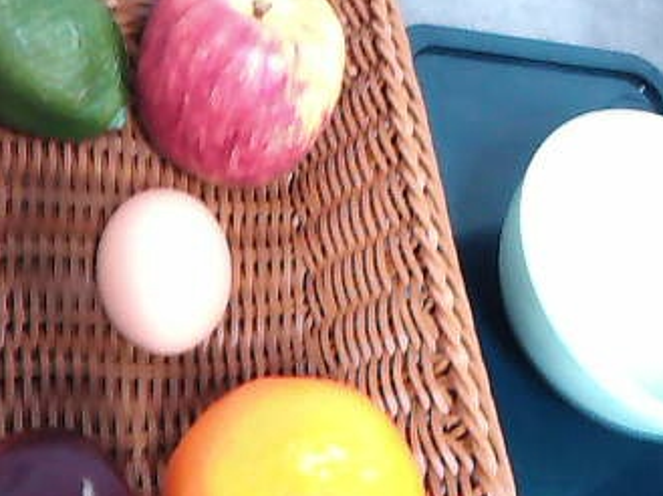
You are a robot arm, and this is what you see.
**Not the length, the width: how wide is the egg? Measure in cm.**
about 4.2 cm

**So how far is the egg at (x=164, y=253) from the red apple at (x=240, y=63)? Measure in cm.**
about 6.5 cm

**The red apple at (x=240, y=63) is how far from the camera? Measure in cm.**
about 29.2 cm

